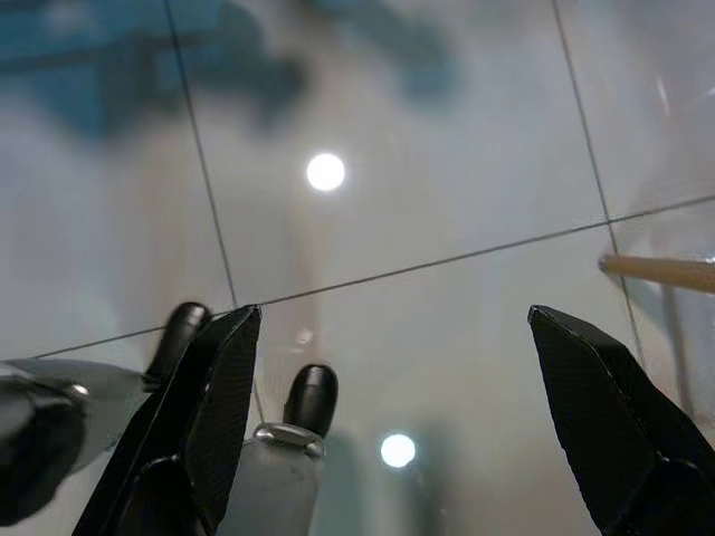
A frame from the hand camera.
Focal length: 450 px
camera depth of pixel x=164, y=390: 8.0 centimeters
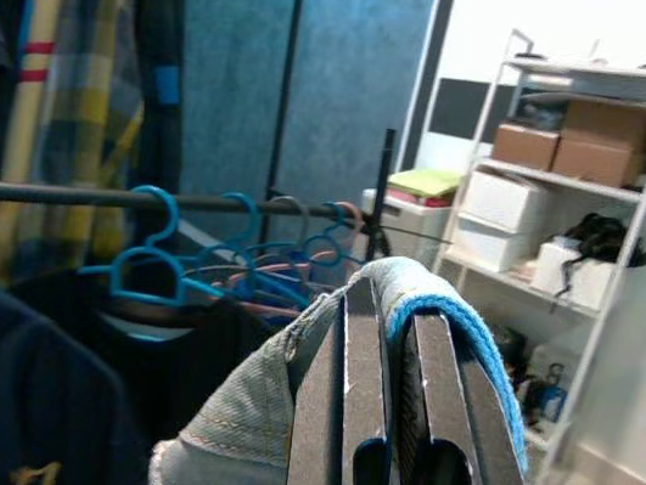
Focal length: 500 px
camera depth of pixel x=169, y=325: 55.0 centimeters
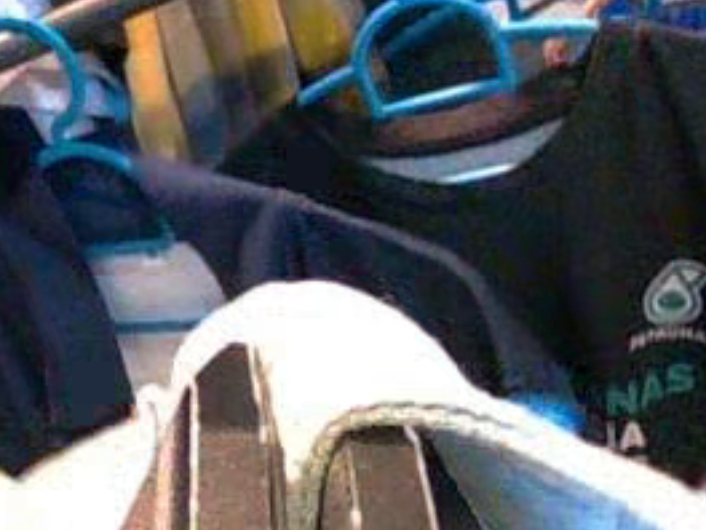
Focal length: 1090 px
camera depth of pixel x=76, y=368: 54.3 centimeters
